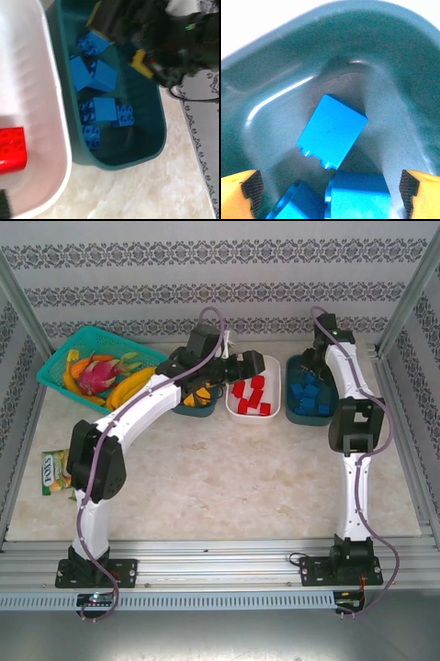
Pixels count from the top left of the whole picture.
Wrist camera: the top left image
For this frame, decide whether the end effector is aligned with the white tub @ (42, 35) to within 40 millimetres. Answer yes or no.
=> No.
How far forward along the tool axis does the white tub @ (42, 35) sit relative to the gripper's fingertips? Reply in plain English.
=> Measured along the approach axis, the fingertips are short of the white tub @ (42, 35) by 226 millimetres.
